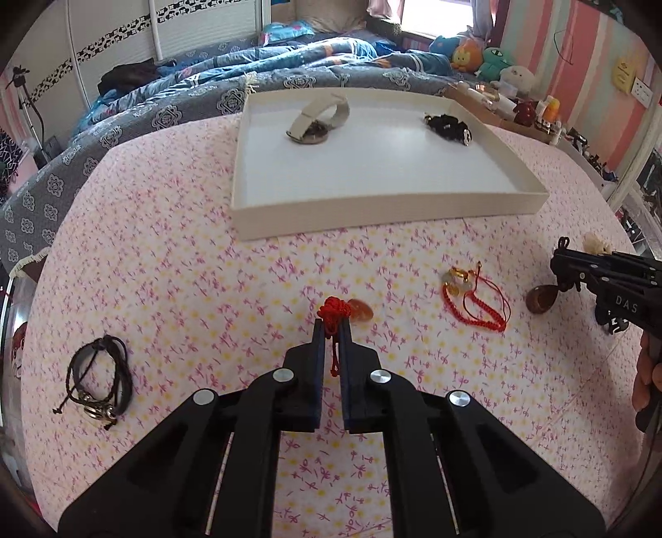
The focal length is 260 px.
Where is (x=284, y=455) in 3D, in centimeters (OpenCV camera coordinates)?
(-2.5, 10.4, 10.9)

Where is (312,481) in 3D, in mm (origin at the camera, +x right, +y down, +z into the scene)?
(-10, 117, 101)

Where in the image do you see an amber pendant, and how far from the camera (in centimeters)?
(361, 311), 15.6 centimeters

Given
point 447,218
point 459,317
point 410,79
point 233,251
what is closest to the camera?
point 459,317

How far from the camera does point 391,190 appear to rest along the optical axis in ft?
0.737

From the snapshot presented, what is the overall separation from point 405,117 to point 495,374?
0.345 metres

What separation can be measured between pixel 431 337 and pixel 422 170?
7.02 inches

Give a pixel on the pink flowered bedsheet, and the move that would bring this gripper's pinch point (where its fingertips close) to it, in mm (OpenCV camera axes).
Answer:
[186,289], offset (-101, -17, 28)

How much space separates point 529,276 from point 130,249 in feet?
1.179

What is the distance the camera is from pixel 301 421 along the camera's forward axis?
2.41 inches

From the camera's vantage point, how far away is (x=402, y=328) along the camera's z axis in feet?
0.506

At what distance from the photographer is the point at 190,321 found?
0.483ft

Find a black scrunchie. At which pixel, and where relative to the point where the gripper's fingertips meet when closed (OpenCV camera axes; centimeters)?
(448, 126), offset (16.7, -22.9, 16.4)

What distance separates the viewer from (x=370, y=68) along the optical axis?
23.08 inches

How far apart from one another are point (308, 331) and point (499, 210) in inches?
8.42

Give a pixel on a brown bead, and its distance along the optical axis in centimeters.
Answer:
(540, 299), 15.9 centimeters

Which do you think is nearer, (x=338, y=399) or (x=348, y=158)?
(x=338, y=399)

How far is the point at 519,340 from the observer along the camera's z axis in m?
0.150

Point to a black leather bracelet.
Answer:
(99, 379)

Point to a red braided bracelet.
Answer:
(475, 301)

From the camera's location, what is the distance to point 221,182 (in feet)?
0.726

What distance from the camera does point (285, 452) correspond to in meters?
0.110

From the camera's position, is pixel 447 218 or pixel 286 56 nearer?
pixel 447 218
